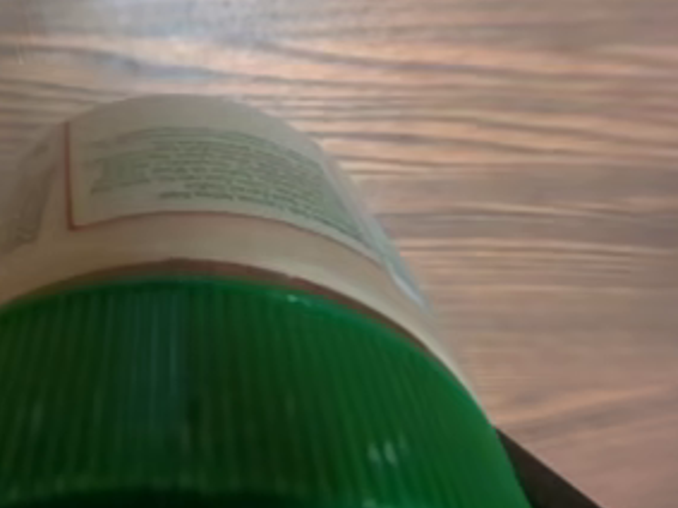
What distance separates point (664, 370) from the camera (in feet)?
1.39

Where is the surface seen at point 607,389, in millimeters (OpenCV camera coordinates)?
(126, 64, 417)

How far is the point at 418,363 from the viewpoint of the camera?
7.2 cm

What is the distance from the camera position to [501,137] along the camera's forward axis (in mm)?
359

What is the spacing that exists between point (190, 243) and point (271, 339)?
0.045 feet

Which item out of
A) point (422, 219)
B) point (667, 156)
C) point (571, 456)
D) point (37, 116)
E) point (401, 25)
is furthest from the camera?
point (571, 456)

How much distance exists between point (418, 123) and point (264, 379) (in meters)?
0.29

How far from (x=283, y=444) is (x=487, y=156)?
317mm

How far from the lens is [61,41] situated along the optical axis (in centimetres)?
28.4

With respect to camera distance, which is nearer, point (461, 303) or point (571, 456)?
point (461, 303)

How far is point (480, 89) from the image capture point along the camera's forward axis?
34.9 centimetres

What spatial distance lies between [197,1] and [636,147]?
0.689 ft

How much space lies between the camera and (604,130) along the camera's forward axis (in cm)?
37.4

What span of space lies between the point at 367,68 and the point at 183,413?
29.0 cm

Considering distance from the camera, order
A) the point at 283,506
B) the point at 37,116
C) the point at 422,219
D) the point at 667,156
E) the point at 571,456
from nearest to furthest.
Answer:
the point at 283,506 < the point at 37,116 < the point at 422,219 < the point at 667,156 < the point at 571,456

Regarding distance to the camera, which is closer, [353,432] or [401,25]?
[353,432]

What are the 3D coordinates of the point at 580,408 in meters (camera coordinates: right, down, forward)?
(0.113, 0.074, 0.415)

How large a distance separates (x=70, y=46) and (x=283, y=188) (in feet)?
0.76

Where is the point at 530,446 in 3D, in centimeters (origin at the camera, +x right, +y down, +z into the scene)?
(8.9, 9.3, 41.3)

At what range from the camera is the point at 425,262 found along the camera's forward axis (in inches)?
14.35

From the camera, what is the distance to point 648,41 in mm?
368

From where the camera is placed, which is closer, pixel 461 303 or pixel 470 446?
pixel 470 446

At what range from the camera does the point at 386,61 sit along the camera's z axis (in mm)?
331
